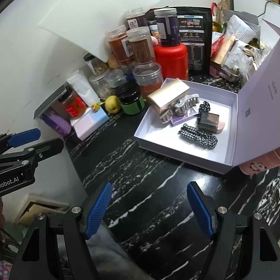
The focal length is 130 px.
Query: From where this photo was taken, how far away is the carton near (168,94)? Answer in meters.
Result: around 0.294 meters
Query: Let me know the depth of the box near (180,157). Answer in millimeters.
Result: around 281 millimeters
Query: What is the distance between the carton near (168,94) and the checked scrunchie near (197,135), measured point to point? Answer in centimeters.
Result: around 11.8 centimeters
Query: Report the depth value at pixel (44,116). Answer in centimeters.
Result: around 34.8 centimeters
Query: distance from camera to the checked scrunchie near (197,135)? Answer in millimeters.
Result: around 291 millimeters
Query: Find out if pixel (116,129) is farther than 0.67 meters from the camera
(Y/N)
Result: N
